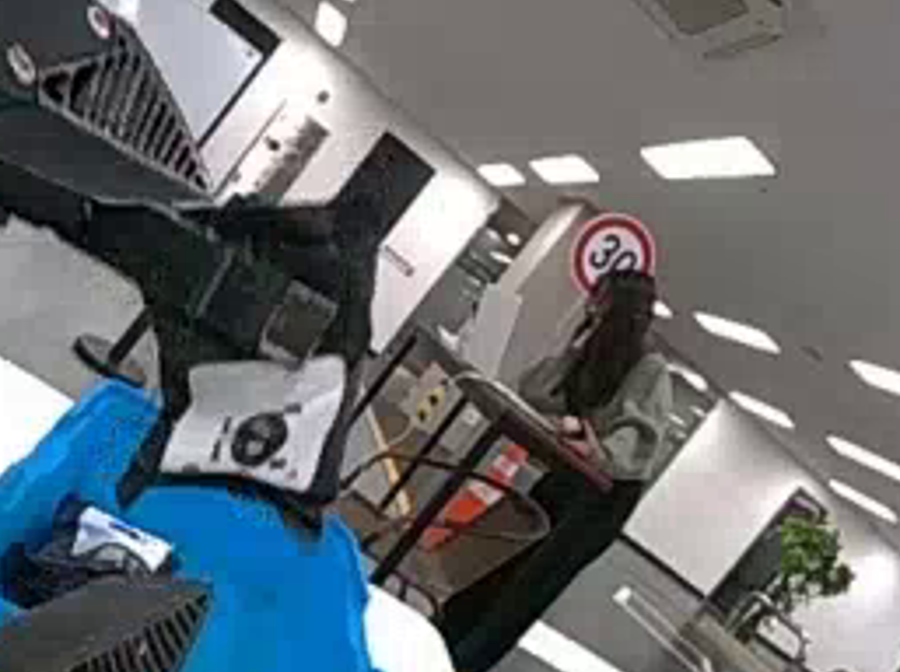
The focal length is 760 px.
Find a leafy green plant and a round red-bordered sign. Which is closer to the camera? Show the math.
Leafy green plant: pixel (814, 575), depth ~ 653.8 cm
Round red-bordered sign: pixel (611, 246), depth ~ 369.1 cm
Depths: 369.1 < 653.8
Closer to the camera: round red-bordered sign
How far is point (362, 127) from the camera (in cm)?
702.0
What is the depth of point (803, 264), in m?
4.390
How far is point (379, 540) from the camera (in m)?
1.964
